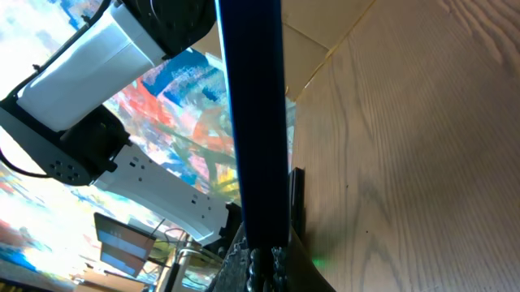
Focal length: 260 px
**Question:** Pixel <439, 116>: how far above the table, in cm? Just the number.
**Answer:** 0.0

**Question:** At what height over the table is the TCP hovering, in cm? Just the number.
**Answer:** 22.8

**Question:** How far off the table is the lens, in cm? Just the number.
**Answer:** 26.3

